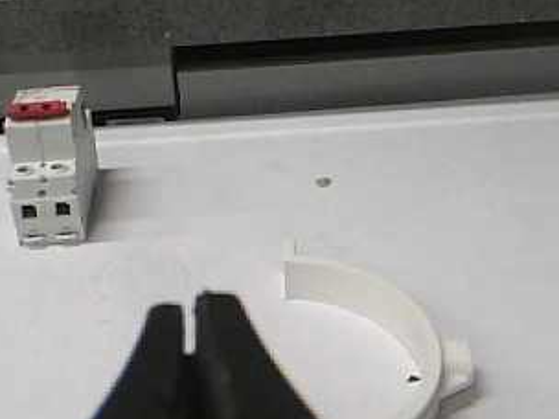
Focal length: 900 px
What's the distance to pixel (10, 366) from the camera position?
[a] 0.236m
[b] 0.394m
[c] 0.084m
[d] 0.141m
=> b
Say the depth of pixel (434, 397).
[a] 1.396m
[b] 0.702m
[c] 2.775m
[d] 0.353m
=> d
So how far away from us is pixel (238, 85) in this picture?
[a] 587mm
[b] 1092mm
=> a
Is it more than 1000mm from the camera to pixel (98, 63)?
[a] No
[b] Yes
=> a
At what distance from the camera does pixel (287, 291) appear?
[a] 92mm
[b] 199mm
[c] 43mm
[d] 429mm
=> d
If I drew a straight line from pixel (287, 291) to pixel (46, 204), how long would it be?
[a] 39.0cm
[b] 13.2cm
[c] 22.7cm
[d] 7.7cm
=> b
